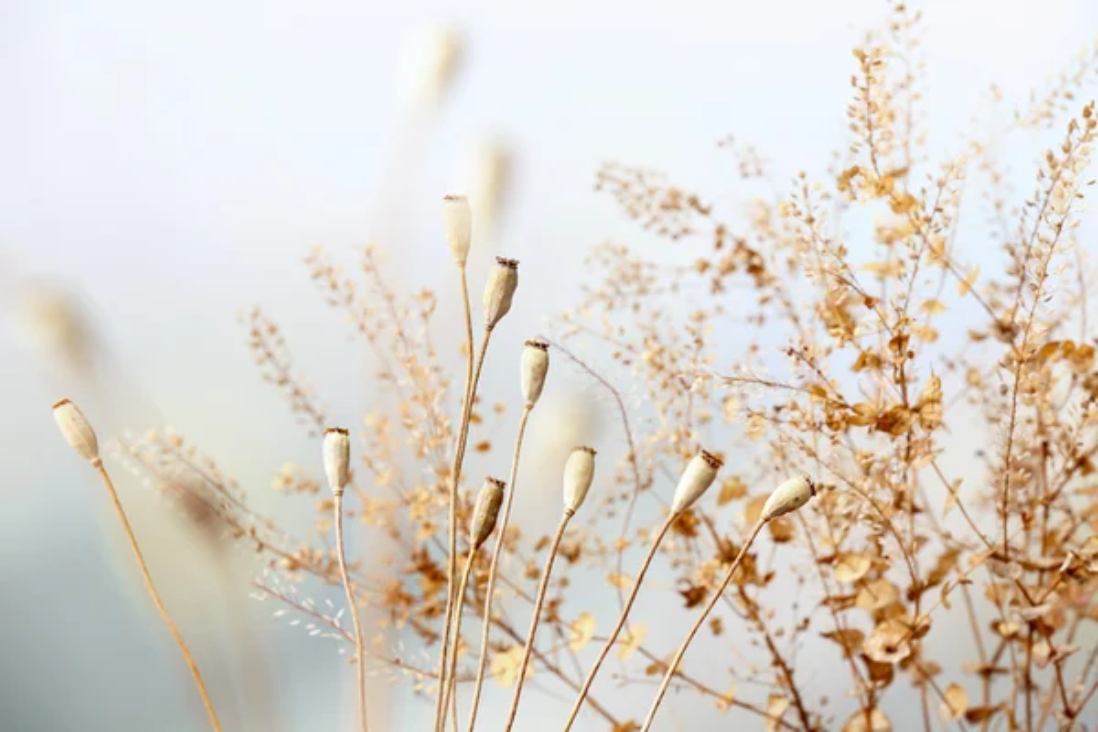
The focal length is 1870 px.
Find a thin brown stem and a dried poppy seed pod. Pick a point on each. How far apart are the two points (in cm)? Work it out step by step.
Thin brown stem: at (454, 491), depth ≈ 41.7 cm
Dried poppy seed pod: at (500, 290), depth ≈ 42.4 cm
Offset across the image ≈ 4.6 cm
Depth offset = 42.4 - 41.7 = 0.7 cm
Distance = √(offset across the image² + depth offset²) = √(4.6² + 0.7²) = 4.7 cm
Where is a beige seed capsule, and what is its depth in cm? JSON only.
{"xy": [485, 511], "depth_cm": 42.0}
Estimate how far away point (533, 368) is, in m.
0.42
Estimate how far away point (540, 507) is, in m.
0.59
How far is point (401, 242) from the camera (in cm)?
62.4
